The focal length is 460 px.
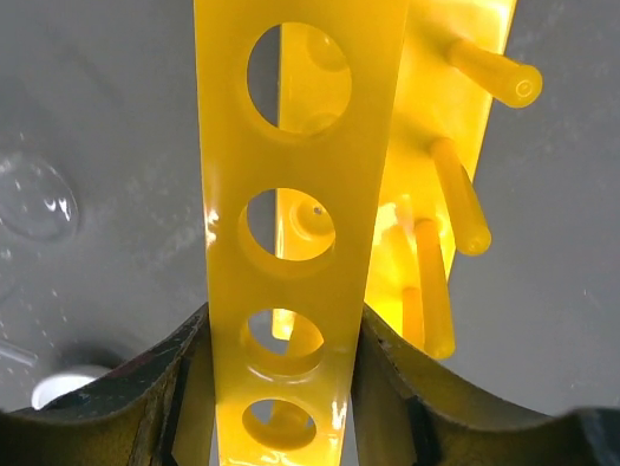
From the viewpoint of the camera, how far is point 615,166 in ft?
0.588

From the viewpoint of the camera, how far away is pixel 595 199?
0.186 meters

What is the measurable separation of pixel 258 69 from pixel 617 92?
0.427 feet

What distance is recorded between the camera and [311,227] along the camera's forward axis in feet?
0.577

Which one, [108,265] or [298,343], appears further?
[108,265]

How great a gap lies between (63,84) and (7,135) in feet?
0.129

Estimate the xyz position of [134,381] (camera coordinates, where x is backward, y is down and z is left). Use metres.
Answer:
(-0.082, 0.027, 0.032)

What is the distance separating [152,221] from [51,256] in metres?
0.062

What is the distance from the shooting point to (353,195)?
10.0 cm

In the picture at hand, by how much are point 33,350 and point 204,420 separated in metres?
0.204

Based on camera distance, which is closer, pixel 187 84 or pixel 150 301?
pixel 187 84

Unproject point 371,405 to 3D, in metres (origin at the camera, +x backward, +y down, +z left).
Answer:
(-0.105, 0.039, -0.014)

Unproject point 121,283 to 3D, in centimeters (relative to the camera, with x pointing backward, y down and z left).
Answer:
(-23.2, 2.6, 9.6)

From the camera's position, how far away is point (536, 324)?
0.216m

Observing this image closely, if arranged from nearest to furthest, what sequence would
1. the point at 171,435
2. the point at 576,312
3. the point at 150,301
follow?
the point at 171,435
the point at 576,312
the point at 150,301

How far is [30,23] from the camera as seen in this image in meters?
0.177

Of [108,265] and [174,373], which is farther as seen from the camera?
[108,265]

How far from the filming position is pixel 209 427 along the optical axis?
0.384 feet

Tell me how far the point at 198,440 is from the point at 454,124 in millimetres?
132

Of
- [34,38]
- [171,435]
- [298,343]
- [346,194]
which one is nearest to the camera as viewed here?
[171,435]

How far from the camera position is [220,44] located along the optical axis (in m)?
0.087

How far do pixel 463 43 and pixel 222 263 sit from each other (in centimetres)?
10.6

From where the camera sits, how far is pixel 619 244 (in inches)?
7.62
